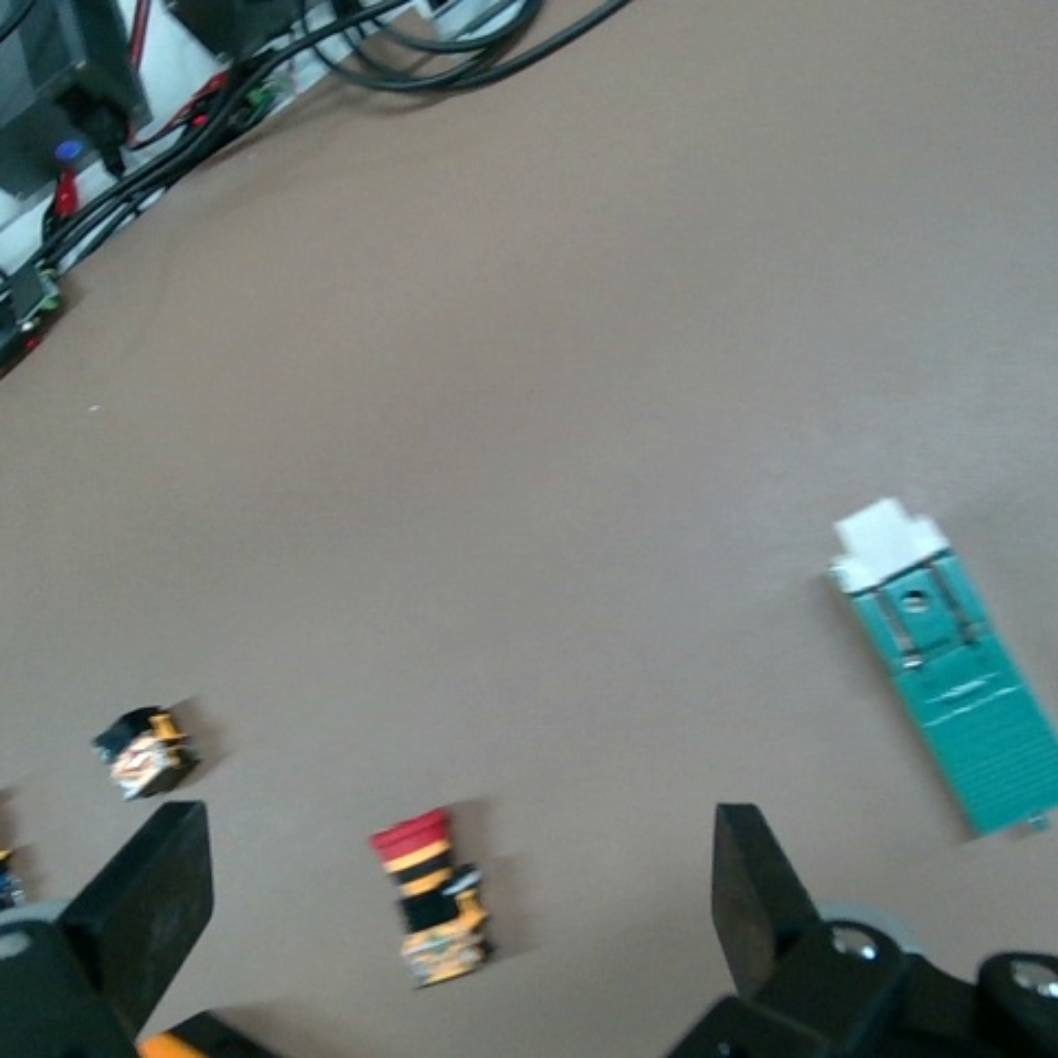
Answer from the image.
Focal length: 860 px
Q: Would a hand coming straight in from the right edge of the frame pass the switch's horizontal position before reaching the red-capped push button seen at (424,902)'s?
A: yes
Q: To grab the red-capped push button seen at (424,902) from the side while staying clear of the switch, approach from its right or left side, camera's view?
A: left
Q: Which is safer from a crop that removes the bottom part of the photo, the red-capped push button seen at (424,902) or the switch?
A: the switch
